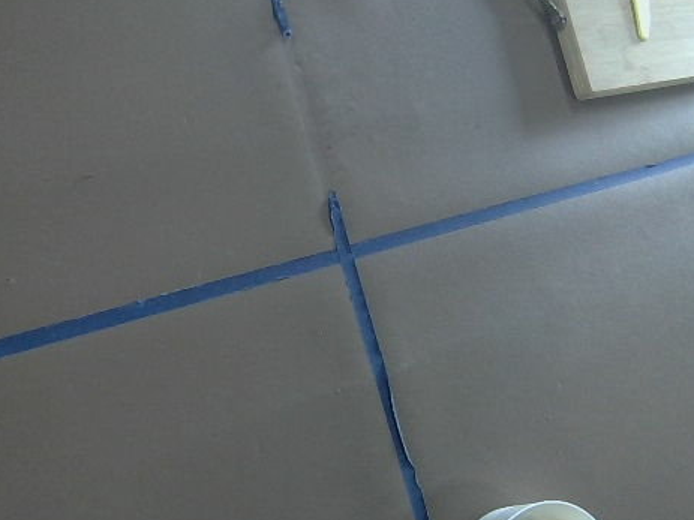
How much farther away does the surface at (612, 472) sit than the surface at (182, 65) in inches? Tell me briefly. About 3.3 in.
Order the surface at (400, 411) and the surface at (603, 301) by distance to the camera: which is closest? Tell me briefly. The surface at (400, 411), I think.
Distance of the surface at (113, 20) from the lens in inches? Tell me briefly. Around 16.4 in.
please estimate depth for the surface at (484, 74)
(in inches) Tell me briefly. The camera is 20.7 in from the surface at (484, 74).
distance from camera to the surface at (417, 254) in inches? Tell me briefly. It's roughly 18.7 in from the lens.
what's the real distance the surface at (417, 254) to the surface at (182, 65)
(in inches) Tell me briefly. My estimate is 7.6 in.
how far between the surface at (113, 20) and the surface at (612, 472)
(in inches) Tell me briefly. They're about 18.1 in apart.
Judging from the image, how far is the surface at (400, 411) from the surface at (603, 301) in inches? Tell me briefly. roughly 7.7 in
